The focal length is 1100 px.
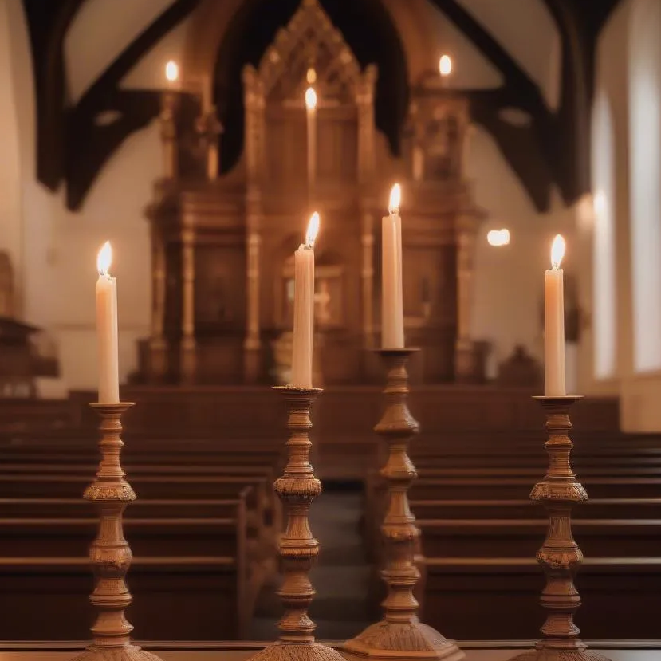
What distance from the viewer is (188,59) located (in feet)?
52.8

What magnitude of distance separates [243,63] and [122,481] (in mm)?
16284

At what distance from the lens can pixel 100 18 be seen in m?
16.0

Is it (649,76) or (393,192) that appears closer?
(393,192)

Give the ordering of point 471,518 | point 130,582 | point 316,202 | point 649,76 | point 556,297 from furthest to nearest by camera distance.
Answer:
point 316,202
point 649,76
point 471,518
point 130,582
point 556,297

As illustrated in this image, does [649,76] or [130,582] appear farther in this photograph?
[649,76]

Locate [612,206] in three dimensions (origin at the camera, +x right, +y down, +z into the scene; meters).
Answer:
(3.53, -1.55, 13.79)

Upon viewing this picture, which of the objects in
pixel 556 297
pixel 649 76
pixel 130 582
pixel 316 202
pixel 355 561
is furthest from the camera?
pixel 316 202

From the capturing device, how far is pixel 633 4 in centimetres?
1230

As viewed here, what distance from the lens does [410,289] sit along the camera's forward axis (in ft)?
49.1

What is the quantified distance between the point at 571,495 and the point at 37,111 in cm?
1518

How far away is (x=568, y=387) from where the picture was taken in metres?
15.3

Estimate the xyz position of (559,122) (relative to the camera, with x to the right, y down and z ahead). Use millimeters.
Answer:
(3288, -2991, 15793)

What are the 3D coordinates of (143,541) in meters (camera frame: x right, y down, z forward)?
(-0.72, 0.82, 4.23)

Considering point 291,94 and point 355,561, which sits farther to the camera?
point 291,94

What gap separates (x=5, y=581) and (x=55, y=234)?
44.3 feet

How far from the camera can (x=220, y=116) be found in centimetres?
1683

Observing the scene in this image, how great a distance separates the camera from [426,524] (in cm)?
408

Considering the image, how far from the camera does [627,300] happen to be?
1259 centimetres

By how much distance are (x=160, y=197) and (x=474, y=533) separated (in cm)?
1241

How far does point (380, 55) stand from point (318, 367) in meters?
5.81

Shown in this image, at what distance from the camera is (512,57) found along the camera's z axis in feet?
54.8

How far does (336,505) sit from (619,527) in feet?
18.8
